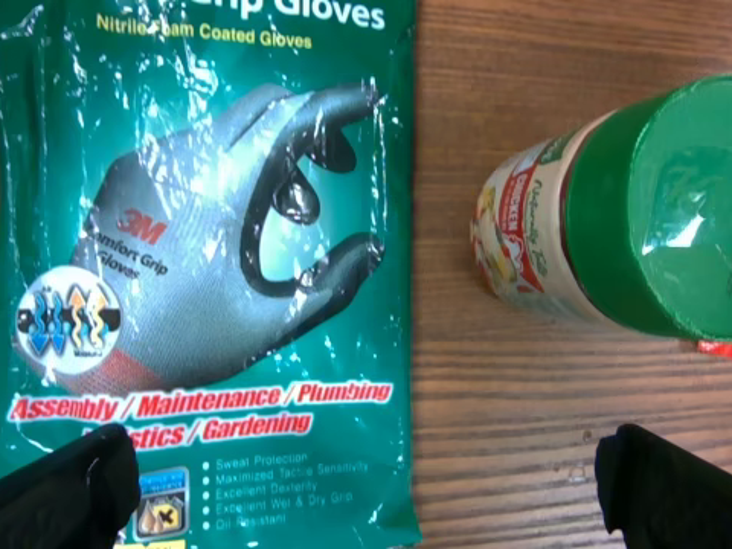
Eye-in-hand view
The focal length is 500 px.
Query: Someone meant to say 'the right one' of the packet located at [202, 119] and the green-lidded jar, as the camera sees them, but said 'the left one' by mistake. Which did they intend, the green-lidded jar or the packet located at [202, 119]?
Result: the green-lidded jar
Query: Which of the gripper's sides, left or right, faces the packet located at [202, 119] from the wrist camera's view?
Result: left
Query: With y pointing up, when moving the mouse from the green-lidded jar to the packet located at [202, 119], is the vertical offset positive or negative?
Result: positive
Query: If this photo were rotated 180 degrees, which would then sit nearer the bottom edge, the packet located at [202, 119] or the green-lidded jar?
Result: the packet
